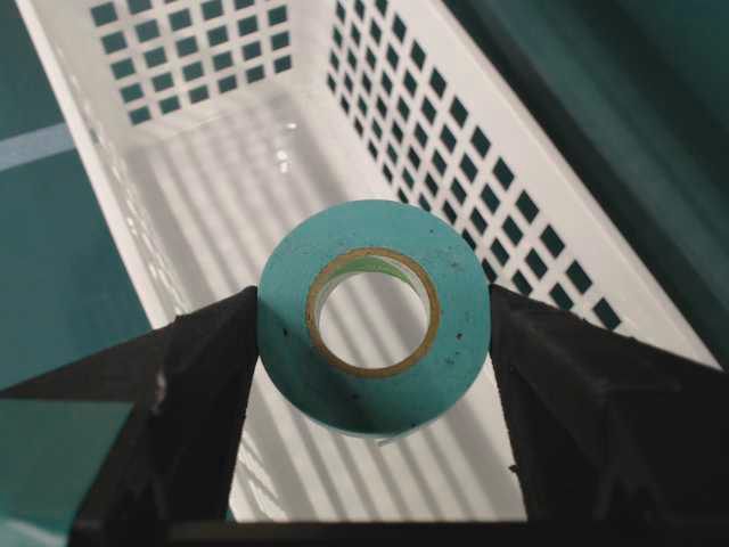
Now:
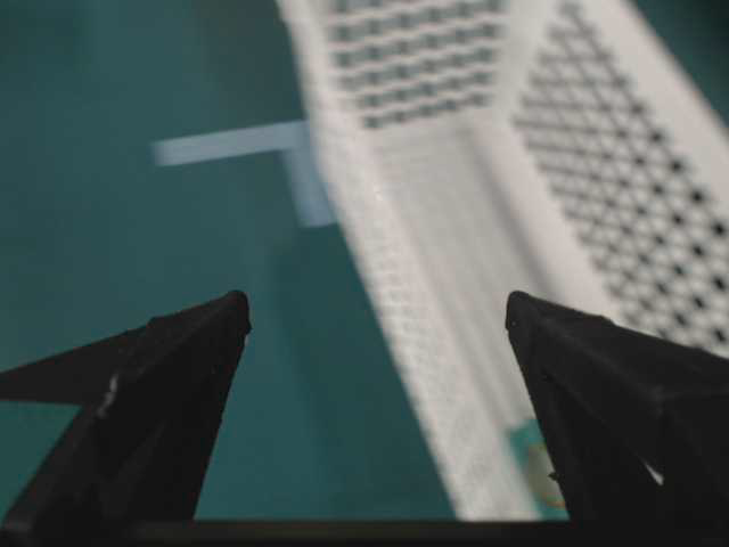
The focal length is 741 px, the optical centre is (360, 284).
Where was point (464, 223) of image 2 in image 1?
[283, 199]
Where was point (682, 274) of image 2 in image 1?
[489, 226]
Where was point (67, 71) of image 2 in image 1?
out of view
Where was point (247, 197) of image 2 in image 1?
[42, 205]
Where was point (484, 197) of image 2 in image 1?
[303, 167]
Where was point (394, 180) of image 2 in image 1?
[204, 162]
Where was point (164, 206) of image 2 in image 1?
out of view
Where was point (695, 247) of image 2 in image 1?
[493, 197]
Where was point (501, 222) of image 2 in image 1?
[323, 192]
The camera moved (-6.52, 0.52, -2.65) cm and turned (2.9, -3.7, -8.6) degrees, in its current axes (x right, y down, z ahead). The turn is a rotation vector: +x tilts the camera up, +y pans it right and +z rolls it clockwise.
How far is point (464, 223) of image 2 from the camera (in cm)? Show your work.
Same point in image 1: (283, 199)
Lens distortion: small
With the camera's turn undone = (283, 199) rotated by (-2.9, 3.7, 8.6) degrees = (342, 230)
Shift in x = 342 - 464 = -122 px
Pixels from centre = 342 - 360 = -18 px
Depth = (focal length * move right - pixels from centre * move ahead) / shift = (741 * (-6.52) - (-18) * (-2.65)) / (-122) = (-4831.32 - 47.7) / (-122) = -4879.02 / (-122) = 40.0 cm
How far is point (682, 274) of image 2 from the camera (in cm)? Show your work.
Same point in image 1: (489, 226)
Lens distortion: small
With the camera's turn undone = (489, 226) rotated by (-2.9, 3.7, 8.6) degrees = (543, 287)
Shift in x = 543 - 682 = -139 px
Pixels from centre = 543 - 360 = 183 px
Depth = (focal length * move right - pixels from centre * move ahead) / shift = (741 * (-6.52) - 183 * (-2.65)) / (-139) = (-4831.32 - (-484.95)) / (-139) = -4346.37 / (-139) = 31.3 cm
